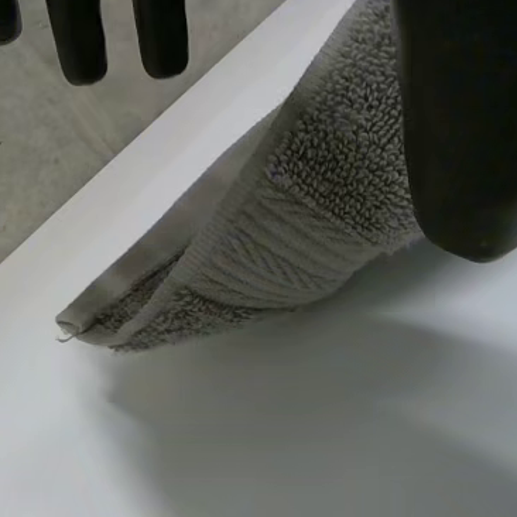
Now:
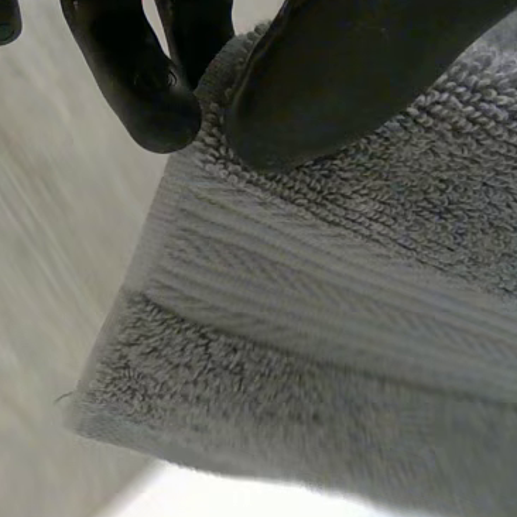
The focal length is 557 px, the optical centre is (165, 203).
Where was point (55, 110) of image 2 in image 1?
out of view
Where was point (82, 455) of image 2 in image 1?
[15, 172]
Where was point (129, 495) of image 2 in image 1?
[65, 205]
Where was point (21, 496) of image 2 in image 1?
out of view
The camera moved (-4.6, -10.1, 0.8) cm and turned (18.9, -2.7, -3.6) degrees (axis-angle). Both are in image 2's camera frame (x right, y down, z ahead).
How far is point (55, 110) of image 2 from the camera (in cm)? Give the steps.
Same point in image 1: out of view, so can't triangulate
Depth by eye ≈ 60.0 cm
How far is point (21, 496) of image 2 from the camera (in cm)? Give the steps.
Same point in image 1: out of view, so can't triangulate
Depth by eye ≈ 50.4 cm
